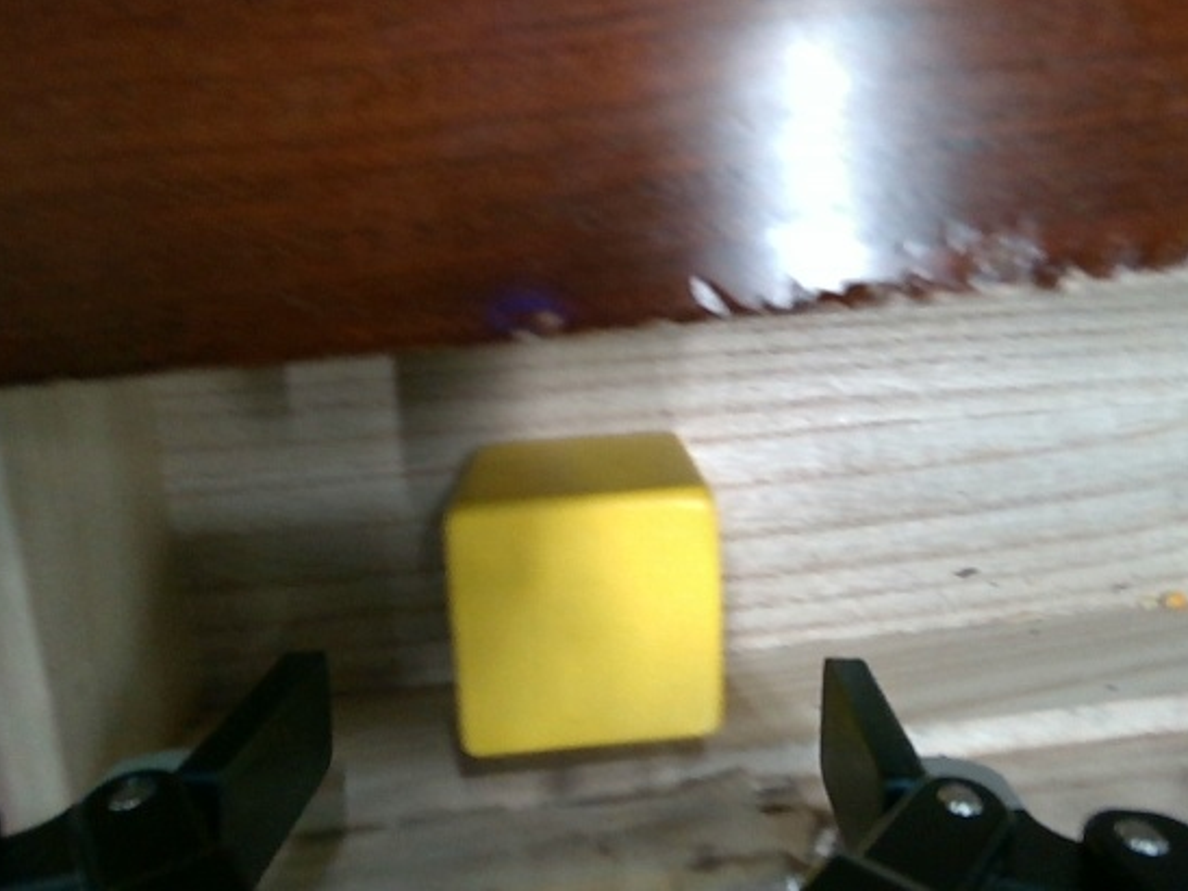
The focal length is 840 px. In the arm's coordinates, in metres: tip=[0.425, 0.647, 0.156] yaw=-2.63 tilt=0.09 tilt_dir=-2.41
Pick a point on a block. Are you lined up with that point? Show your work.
Block: at (585, 594)
Spot straight below the gripper: (584, 678)
Offset right in the picture ≈ 0.000 m
Offset up in the picture ≈ 0.017 m
Picture right, in the arm's axes = (cos(yaw), sin(yaw)) = (cos(-2.63), sin(-2.63)) = (-0.872, -0.490)
Picture up, in the arm's axes = (-sin(yaw), cos(yaw)) = (0.490, -0.872)
Move = offset right × picture right + offset up × picture up = 0.000 × (-0.872, -0.490) + 0.017 × (0.490, -0.872) = (0.008, -0.015) m
Target = tip + move = (0.425, 0.647) + (0.008, -0.015) = (0.433, 0.632) m
Distance to move = √(0.008² + (-0.015)²) = 0.017 m
Lined up (within 0.02 m)? 0.017 < 0.02, so yes
